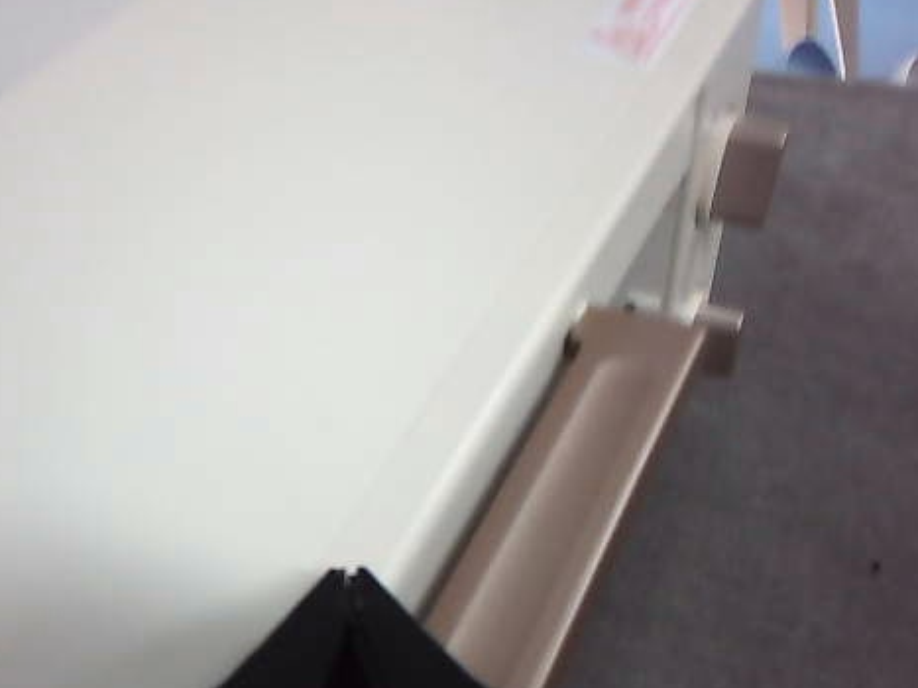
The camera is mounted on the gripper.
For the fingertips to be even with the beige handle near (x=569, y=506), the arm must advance 48 millimeters.
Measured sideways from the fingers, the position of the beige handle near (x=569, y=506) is 41 millimeters to the right.
